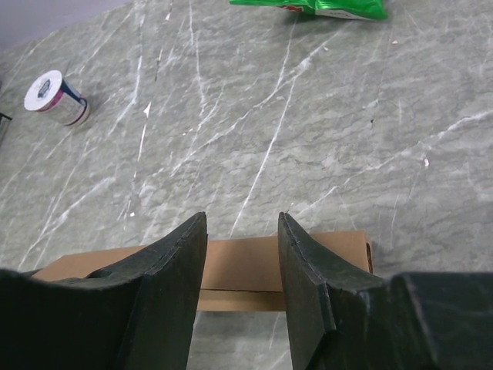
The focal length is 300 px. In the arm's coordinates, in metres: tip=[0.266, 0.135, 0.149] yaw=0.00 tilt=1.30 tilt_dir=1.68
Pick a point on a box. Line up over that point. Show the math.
Box: pixel (242, 270)
Where the gripper would land: (307, 263)
Gap right in the picture ~ -0.008 m
Gap up in the picture ~ -0.020 m
Picture right, in the arm's axes = (cos(yaw), sin(yaw)) = (cos(0.00), sin(0.00)) = (1.000, 0.000)
Picture up, in the arm's axes = (-sin(yaw), cos(yaw)) = (0.000, 1.000)
Move = gap right * picture right + gap up * picture up = -0.008 * (1.000, 0.000) + (-0.020) * (0.000, 1.000) = (-0.008, -0.020) m
Target = tip + move = (0.266, 0.135) + (-0.008, -0.020) = (0.258, 0.115) m
Length of the move = sqrt((-0.008)**2 + (-0.020)**2) = 0.022 m
Lined up to begin with (within 0.02 m)? 0.022 >= 0.02, so no
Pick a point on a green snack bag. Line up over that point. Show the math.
Green snack bag: pixel (358, 11)
Where the gripper would land: (307, 263)
Gap right in the picture ~ 0.082 m
Gap up in the picture ~ 0.269 m
Picture right, in the arm's axes = (cos(yaw), sin(yaw)) = (cos(0.00), sin(0.00)) = (1.000, 0.000)
Picture up, in the arm's axes = (-sin(yaw), cos(yaw)) = (0.000, 1.000)
Move = gap right * picture right + gap up * picture up = 0.082 * (1.000, 0.000) + 0.269 * (0.000, 1.000) = (0.082, 0.269) m
Target = tip + move = (0.266, 0.135) + (0.082, 0.269) = (0.348, 0.404) m
Length of the move = sqrt(0.082**2 + 0.269**2) = 0.281 m
Lined up to begin with (within 0.02 m)? 0.281 >= 0.02, so no
